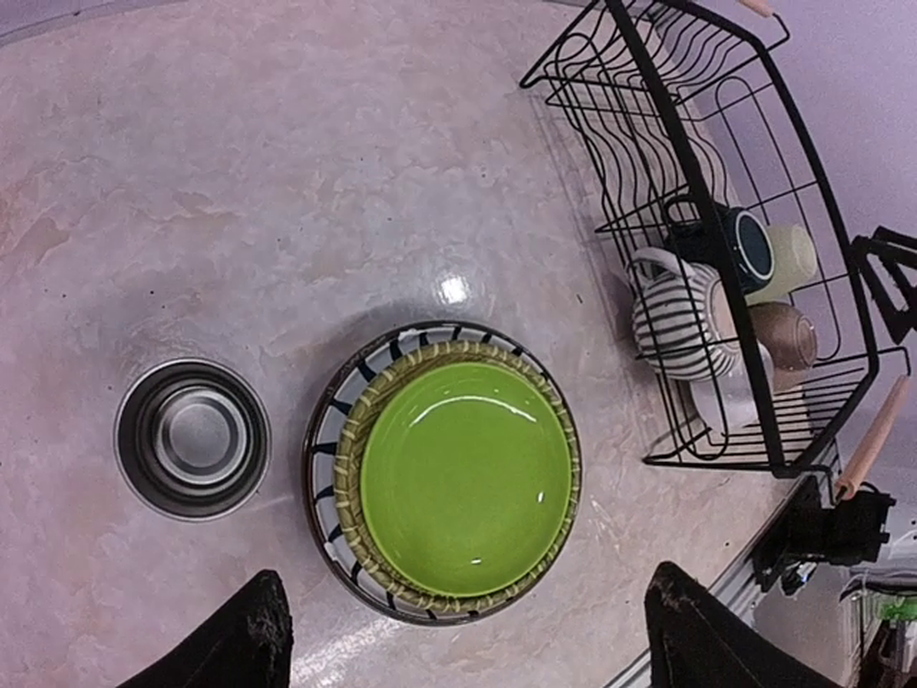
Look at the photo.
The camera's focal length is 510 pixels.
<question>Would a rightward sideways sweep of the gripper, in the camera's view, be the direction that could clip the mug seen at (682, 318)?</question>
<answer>Yes</answer>
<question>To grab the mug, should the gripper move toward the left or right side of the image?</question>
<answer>Right</answer>
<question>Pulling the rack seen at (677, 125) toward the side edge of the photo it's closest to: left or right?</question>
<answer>Right</answer>
